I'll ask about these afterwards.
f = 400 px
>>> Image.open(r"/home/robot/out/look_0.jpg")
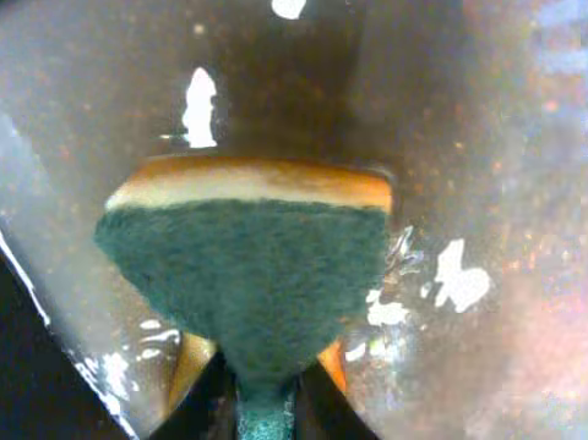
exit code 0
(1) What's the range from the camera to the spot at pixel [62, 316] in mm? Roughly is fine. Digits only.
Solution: 105
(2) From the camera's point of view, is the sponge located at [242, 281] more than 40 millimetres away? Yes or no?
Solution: Yes.
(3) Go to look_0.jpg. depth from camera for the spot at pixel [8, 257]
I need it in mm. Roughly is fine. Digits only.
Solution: 97
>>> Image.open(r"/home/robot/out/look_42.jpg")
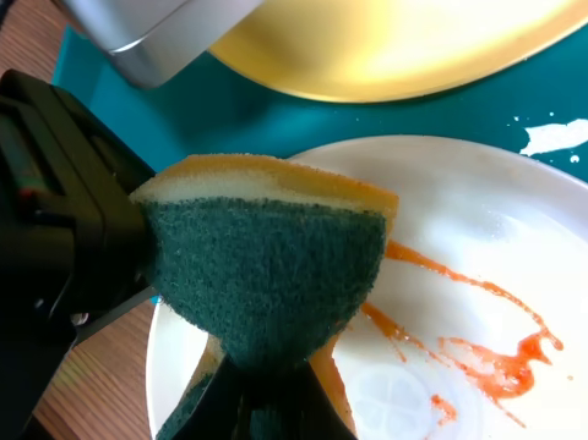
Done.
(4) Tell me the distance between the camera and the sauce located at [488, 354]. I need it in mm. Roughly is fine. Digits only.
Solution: 139
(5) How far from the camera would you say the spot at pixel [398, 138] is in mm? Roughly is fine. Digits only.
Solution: 133
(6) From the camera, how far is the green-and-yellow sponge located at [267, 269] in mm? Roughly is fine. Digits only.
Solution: 76
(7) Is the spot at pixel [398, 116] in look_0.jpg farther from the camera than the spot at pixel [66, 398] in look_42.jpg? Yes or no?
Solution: No.
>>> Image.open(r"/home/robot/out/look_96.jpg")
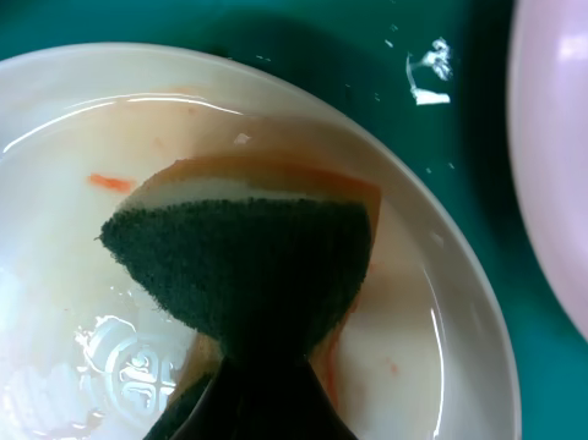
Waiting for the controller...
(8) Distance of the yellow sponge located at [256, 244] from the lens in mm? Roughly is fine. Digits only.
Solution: 75
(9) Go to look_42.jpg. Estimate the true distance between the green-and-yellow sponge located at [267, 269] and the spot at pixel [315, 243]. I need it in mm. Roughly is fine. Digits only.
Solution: 10
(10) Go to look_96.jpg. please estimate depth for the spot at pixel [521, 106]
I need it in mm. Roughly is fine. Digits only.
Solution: 94
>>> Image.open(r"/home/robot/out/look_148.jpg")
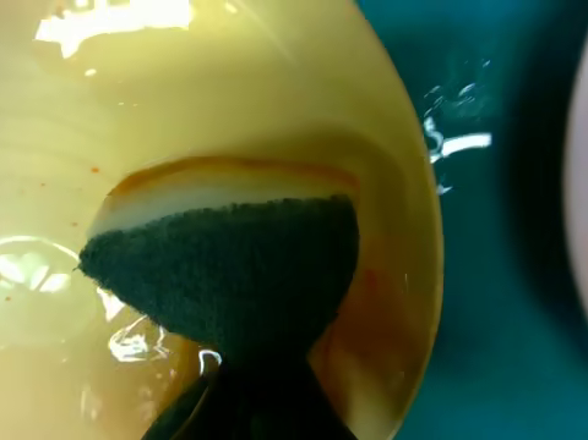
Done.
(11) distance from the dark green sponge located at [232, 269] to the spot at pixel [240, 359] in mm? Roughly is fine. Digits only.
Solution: 18
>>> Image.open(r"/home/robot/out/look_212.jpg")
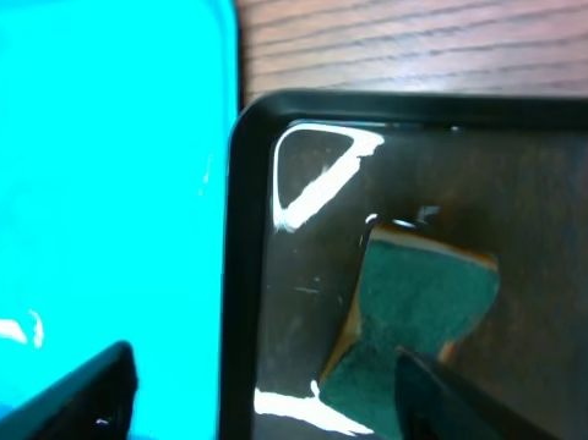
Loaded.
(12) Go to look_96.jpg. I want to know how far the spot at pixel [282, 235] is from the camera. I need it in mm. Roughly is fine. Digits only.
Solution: 75
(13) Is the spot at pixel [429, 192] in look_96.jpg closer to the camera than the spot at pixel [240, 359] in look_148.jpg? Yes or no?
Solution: No.
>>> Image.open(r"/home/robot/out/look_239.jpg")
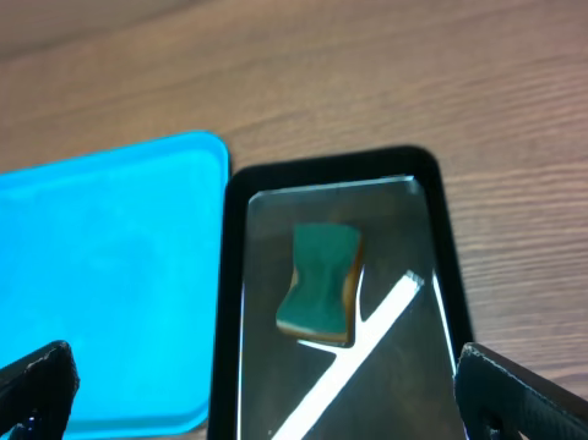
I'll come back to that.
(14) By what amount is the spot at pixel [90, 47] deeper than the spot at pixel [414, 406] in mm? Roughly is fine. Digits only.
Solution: 305
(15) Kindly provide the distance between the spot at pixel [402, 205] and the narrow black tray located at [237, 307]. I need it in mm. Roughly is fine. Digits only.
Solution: 173
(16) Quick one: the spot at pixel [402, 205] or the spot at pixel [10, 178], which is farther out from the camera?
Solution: spot at pixel [10, 178]
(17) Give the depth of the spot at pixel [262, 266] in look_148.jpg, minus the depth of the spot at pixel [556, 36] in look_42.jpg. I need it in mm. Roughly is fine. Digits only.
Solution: -42
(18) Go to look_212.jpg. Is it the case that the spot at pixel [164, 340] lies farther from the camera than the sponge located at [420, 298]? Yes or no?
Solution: Yes.
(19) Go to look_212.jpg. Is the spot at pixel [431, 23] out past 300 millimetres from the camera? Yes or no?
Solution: No.
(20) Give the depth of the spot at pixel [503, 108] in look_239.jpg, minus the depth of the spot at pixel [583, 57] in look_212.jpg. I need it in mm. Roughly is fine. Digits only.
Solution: 219
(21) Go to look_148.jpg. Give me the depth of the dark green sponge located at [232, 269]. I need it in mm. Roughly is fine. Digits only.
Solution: 74
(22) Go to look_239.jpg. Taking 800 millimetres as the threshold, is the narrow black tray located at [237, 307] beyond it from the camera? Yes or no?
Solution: No.
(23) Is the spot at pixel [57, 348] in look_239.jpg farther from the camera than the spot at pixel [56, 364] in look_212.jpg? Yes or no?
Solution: No.
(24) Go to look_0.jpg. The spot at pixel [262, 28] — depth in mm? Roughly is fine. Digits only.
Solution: 78
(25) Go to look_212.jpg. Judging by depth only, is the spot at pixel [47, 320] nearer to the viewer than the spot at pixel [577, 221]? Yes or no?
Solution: No.
